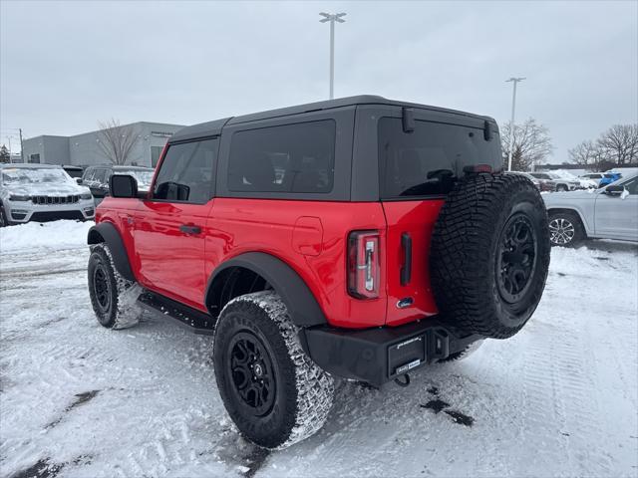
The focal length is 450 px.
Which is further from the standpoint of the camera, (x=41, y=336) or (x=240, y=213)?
(x=41, y=336)

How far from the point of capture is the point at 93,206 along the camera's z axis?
11719 mm

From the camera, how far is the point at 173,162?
12.4ft

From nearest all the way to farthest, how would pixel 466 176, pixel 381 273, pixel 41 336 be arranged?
pixel 381 273 → pixel 466 176 → pixel 41 336

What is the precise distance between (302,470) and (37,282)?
571 centimetres

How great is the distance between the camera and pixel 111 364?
372 cm

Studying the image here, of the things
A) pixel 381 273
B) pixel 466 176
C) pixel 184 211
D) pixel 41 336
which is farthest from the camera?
pixel 41 336

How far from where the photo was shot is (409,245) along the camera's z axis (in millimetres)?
2311

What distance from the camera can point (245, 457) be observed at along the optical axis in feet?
8.36

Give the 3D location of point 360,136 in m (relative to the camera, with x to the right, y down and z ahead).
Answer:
(0.21, -0.52, 2.29)

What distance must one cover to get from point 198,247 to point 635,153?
80.2 meters

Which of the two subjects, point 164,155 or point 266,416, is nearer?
point 266,416

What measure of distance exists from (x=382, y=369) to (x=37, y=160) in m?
74.4

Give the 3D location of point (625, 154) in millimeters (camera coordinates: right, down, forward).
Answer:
(46598, -12805, 67812)

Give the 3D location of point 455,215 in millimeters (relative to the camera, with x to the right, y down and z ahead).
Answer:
(720, -124, 2359)

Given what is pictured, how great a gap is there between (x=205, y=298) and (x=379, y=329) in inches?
51.2

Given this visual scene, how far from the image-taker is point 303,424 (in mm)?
2402

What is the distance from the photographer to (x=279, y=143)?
276 centimetres

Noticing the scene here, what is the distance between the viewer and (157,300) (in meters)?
4.03

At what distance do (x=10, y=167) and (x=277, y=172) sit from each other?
12083 mm

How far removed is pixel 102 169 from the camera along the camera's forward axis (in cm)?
1497

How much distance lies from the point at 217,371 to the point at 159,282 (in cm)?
135
